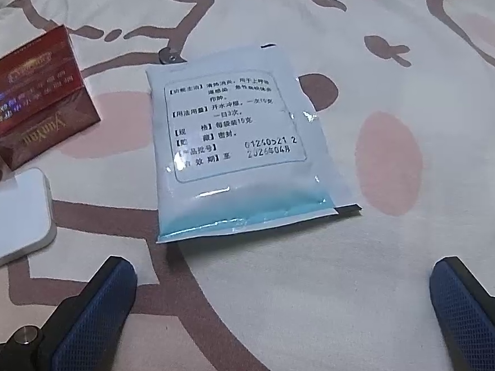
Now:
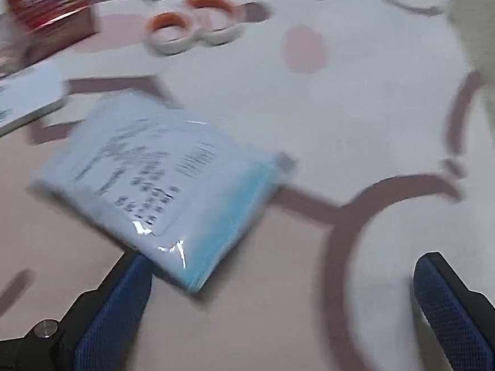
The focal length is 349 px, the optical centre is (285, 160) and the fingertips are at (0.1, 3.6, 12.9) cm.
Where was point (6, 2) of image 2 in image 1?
out of view
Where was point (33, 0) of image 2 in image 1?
[22, 73]
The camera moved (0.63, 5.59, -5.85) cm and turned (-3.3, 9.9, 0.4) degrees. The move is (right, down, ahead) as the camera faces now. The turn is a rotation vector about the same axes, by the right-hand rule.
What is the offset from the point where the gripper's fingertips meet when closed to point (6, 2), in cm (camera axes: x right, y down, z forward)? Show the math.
Match in image 1: out of view, so can't triangulate
Depth by eye ≈ 17.1 cm
Right of the camera ≈ -20.2 cm
Down from the camera ≈ -11.4 cm
From the fingertips = (right, down, depth) - fingertips = (-20.2, -11.4, 17.1) - (0.1, 3.6, 12.9) = (-20.3, -15.0, 4.2) cm
Between the fingers? no
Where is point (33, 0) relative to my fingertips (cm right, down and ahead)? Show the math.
Match in image 1: (22, 73)
Lens distortion: too large to triangulate
Depth by eye ≈ 17.3 cm
Right of the camera ≈ -17.2 cm
Down from the camera ≈ -10.9 cm
From the fingertips = (right, down, depth) - fingertips = (-17.2, -10.9, 17.3) - (0.1, 3.6, 12.9) = (-17.3, -14.5, 4.4) cm
Between the fingers? no
